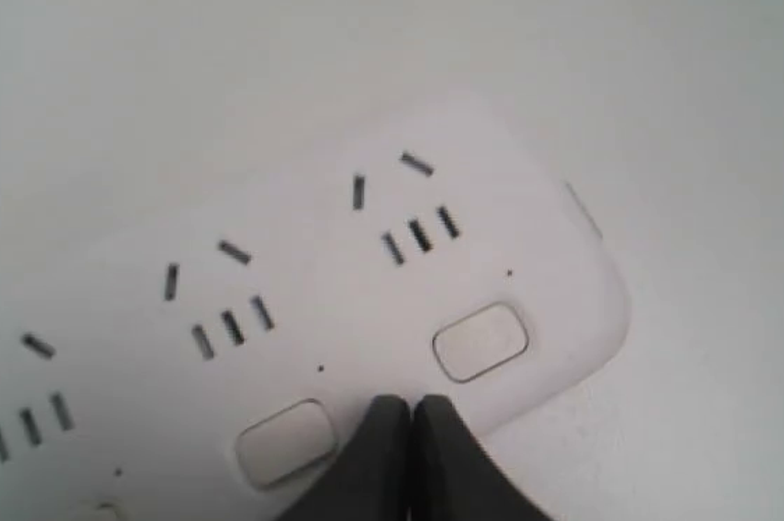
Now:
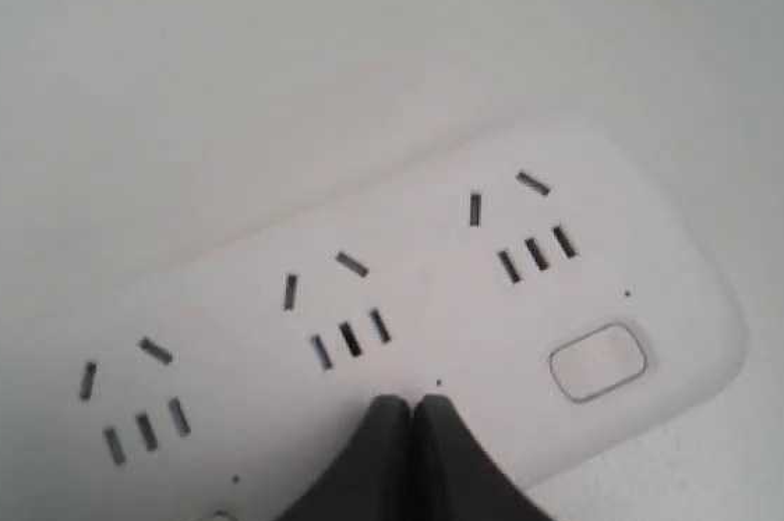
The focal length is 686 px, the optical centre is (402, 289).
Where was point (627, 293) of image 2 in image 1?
[508, 272]
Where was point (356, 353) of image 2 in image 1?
[239, 341]
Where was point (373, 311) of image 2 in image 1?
[255, 298]
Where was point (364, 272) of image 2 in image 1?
[247, 259]
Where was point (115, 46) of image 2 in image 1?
[0, 43]
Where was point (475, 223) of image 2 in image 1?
[358, 207]
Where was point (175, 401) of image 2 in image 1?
[57, 396]
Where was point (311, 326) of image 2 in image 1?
[193, 316]
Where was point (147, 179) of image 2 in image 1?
[34, 176]
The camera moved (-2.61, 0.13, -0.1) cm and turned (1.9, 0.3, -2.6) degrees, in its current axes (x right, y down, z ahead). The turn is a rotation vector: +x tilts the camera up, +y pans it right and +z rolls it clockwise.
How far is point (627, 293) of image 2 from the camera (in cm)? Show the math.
Same point in image 1: (508, 272)
Lens distortion: small
Corrected for the turn = (508, 272) rotated by (-1.9, -0.3, 2.6) degrees = (504, 299)
Disparity in x = 504 - 627 = -123 px
Pixels from centre = 504 - 402 = 102 px
Depth = (focal length * move right - pixels from centre * move ahead) / disparity = (686 * (-2.61) - 102 * (-0.1)) / (-123) = (-1790.46 - (-10.2)) / (-123) = -1780.26 / (-123) = 14.5 cm
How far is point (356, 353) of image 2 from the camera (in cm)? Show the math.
Same point in image 1: (239, 341)
Lens distortion: small
Corrected for the turn = (239, 341) rotated by (-1.9, -0.3, 2.6) degrees = (232, 356)
Disparity in x = 232 - 356 = -124 px
Pixels from centre = 232 - 402 = -170 px
Depth = (focal length * move right - pixels from centre * move ahead) / disparity = (686 * (-2.61) - (-170) * (-0.1)) / (-124) = (-1790.46 - 17) / (-124) = -1807.46 / (-124) = 14.6 cm
